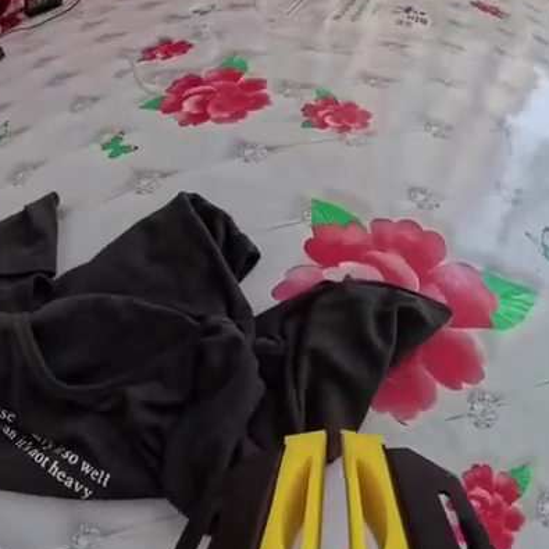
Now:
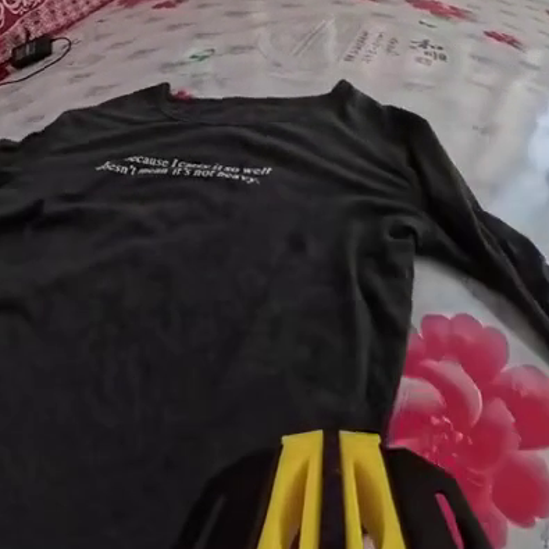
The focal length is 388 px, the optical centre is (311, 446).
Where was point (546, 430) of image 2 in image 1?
[476, 314]
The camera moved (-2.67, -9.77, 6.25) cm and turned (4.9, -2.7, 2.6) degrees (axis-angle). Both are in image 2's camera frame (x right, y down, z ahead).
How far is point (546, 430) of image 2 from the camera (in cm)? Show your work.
In image 1: (476, 314)
Lens distortion: too large to triangulate
Depth: about 30.9 cm
